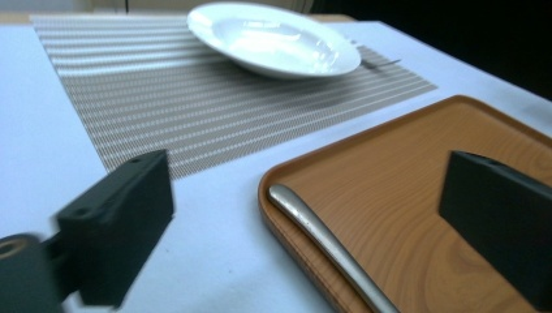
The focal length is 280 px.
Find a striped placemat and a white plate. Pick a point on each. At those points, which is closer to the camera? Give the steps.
Striped placemat: pixel (162, 95), depth ~ 25.8 cm
White plate: pixel (276, 42), depth ~ 39.9 cm
Depths: 25.8 < 39.9
Answer: striped placemat
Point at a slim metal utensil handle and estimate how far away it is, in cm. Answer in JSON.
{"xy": [284, 198], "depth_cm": 18.4}
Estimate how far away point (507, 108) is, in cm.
42.7
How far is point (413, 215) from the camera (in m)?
0.208
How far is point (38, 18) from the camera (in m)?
0.317
